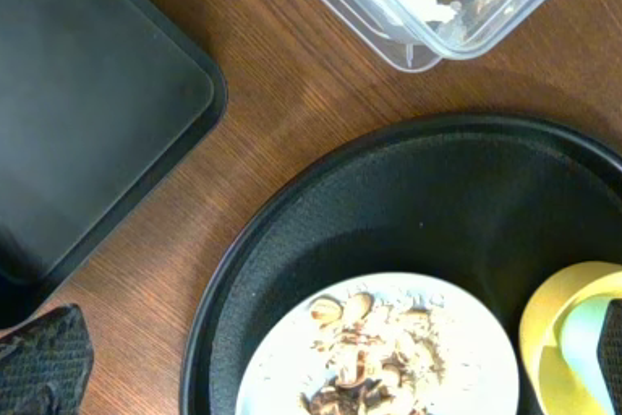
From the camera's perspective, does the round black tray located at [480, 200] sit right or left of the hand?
right
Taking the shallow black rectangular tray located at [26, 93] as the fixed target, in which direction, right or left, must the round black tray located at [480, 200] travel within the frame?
left
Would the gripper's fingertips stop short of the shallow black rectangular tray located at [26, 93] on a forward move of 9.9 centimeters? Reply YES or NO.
YES
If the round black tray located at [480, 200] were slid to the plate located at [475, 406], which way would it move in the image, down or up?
down
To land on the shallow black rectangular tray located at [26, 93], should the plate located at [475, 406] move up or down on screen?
up
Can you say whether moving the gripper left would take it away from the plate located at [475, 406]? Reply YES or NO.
YES
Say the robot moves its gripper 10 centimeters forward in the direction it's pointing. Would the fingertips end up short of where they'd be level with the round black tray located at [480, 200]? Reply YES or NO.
YES
